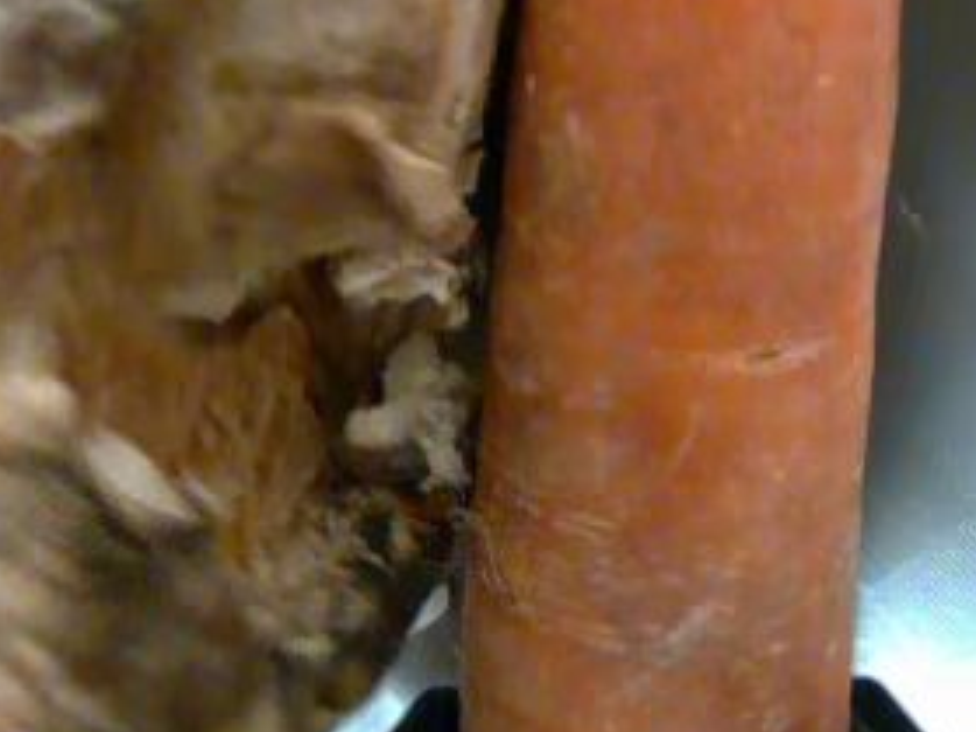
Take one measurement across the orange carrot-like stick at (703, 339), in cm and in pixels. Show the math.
Actual size ≈ 2.4 cm
Opposite edges: (493, 324), (870, 351)
Size in the image = √((870 - 493)² + (351 - 324)²) = 378 px
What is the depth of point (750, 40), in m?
0.07
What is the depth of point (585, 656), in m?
0.07
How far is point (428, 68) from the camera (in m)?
0.07
